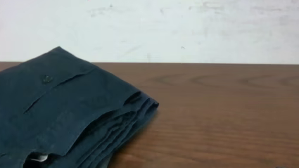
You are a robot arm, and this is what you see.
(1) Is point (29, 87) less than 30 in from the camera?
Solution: yes
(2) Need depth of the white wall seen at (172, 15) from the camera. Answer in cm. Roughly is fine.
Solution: 55 cm
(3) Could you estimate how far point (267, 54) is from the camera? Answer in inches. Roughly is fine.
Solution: 23 in
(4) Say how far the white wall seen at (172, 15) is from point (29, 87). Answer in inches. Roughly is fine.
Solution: 14 in
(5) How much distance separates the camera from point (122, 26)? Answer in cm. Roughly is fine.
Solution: 58 cm
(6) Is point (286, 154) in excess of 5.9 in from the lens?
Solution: yes
